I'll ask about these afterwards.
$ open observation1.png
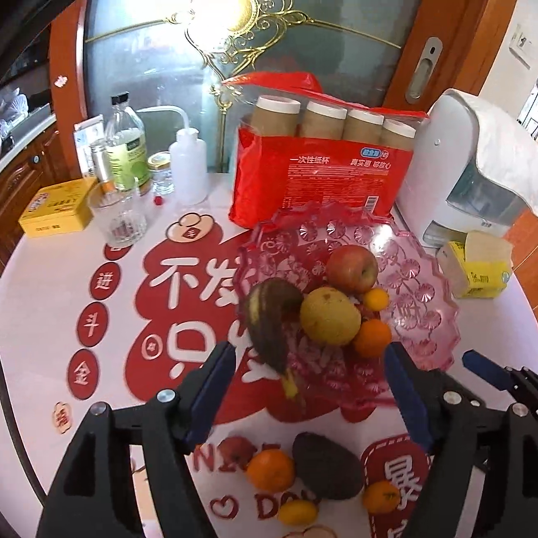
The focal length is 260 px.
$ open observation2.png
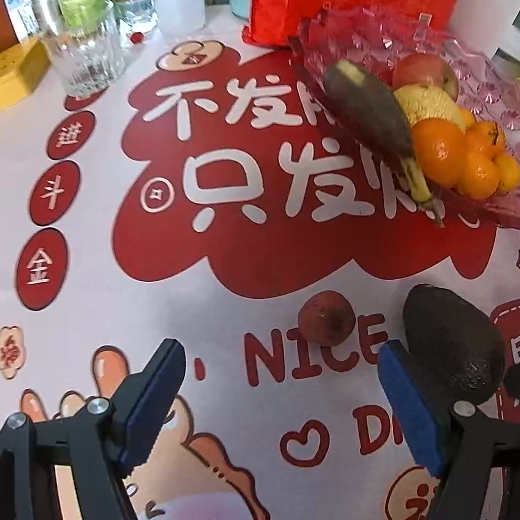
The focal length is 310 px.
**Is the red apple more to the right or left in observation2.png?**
Right.

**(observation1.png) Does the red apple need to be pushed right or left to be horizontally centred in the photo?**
Left.

